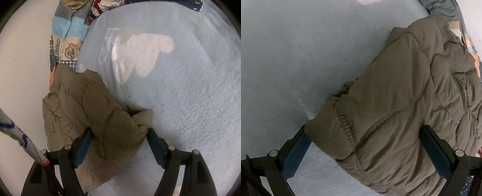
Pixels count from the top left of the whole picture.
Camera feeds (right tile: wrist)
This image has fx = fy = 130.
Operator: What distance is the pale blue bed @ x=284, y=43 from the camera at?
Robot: 10.3 centimetres
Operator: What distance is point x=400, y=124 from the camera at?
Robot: 8.8 centimetres
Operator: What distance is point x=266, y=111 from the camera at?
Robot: 9.1 centimetres
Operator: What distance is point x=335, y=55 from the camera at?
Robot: 13.7 centimetres
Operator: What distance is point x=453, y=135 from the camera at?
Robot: 11.4 centimetres
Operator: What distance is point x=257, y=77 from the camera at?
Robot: 8.7 centimetres
